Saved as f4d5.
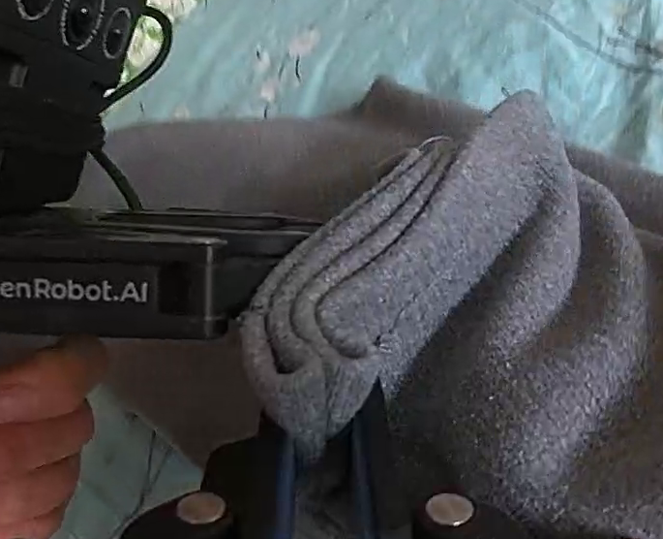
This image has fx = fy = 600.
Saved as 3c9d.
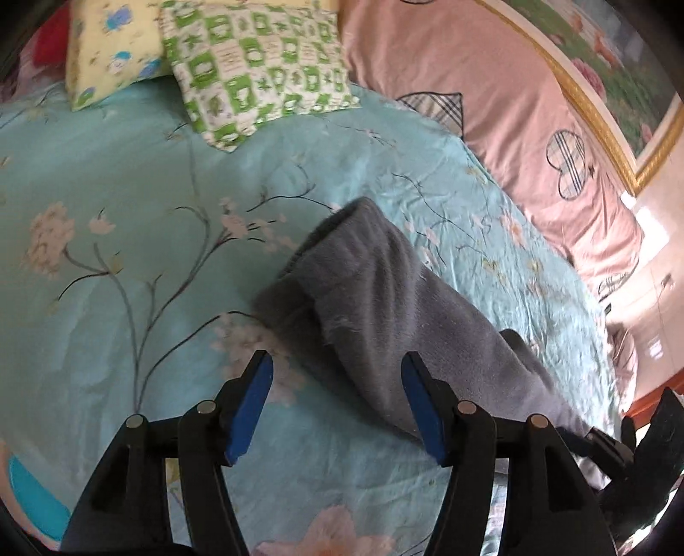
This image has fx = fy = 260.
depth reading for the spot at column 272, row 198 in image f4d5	245 millimetres
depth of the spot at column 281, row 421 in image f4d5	107 millimetres
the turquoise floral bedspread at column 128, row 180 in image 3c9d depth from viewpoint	171 millimetres
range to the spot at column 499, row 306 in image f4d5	127 millimetres
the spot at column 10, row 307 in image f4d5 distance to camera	100 millimetres
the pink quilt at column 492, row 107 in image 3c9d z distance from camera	404 millimetres
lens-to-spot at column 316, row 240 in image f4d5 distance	129 millimetres
